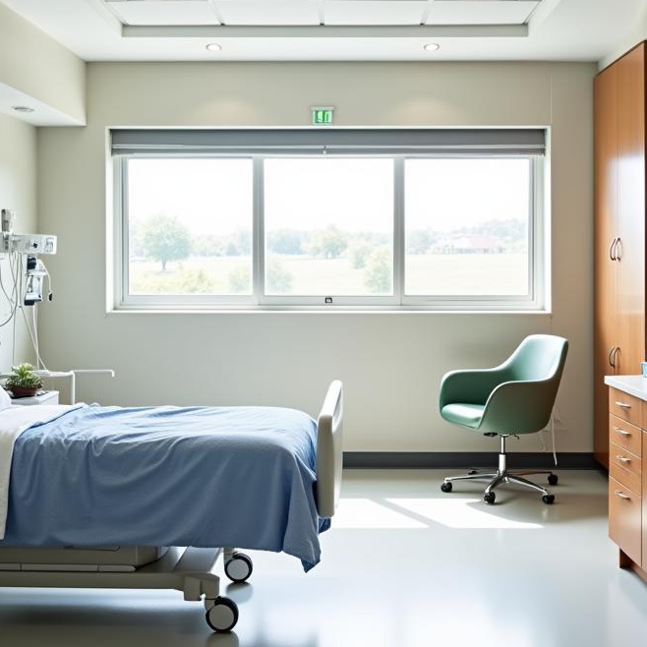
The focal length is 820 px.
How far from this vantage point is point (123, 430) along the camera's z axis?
11.3 feet

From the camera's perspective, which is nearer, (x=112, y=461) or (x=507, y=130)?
(x=112, y=461)

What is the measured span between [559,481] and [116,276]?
10.8 ft

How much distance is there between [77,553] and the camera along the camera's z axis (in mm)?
3334

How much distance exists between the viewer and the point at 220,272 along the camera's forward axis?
5816 mm

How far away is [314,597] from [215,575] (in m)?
0.53

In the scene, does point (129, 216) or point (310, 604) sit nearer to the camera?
point (310, 604)

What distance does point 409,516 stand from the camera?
4.64m

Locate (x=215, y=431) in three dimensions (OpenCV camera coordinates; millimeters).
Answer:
(-442, 437, 3399)

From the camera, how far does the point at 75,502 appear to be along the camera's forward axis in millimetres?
3234

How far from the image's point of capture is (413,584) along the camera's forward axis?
3.71m

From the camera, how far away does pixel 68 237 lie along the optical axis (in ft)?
18.3

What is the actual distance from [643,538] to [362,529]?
142 centimetres

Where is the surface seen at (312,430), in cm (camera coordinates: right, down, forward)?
(-5, 48, 379)

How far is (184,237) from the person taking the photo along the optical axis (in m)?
5.81

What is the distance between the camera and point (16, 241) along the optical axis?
489 cm

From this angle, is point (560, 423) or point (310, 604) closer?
point (310, 604)

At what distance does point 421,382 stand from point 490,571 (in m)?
1.92

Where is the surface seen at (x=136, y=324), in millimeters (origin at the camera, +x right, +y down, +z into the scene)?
(-1288, 7, 5624)

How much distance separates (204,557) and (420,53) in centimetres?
343

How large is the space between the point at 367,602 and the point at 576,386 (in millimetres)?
2696
